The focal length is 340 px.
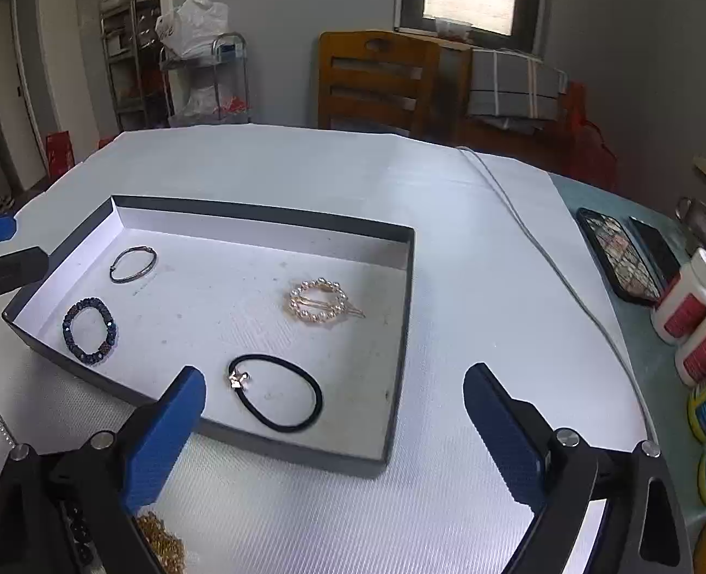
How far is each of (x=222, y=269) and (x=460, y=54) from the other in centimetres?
101.8

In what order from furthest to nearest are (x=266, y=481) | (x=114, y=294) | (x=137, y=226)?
(x=137, y=226) → (x=114, y=294) → (x=266, y=481)

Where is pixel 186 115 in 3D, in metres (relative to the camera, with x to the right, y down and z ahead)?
(-0.571, -0.598, 0.953)

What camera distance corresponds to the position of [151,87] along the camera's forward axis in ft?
5.581

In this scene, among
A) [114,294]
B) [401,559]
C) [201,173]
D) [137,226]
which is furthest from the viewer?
[201,173]

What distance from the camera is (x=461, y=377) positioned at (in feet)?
0.670

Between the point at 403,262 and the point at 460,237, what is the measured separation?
85mm

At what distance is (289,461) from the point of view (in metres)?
0.157

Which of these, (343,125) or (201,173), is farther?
(343,125)

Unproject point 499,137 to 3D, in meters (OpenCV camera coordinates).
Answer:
(0.471, -0.467, 0.914)

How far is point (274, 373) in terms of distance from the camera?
0.195 metres

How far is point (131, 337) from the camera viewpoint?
0.201 meters

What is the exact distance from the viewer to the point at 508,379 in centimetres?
20.3

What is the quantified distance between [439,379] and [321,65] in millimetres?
1147

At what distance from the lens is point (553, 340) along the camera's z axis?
0.226 meters

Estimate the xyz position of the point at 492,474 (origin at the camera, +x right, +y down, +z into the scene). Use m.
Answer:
(0.081, 0.107, 0.158)

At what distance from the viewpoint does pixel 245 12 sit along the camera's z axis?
0.854 metres

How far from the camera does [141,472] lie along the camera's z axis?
59 mm

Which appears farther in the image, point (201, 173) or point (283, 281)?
point (201, 173)

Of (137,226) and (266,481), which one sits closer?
(266,481)

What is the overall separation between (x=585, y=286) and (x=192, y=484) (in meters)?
0.353

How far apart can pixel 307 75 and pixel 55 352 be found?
123.2cm

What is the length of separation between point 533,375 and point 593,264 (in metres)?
0.182
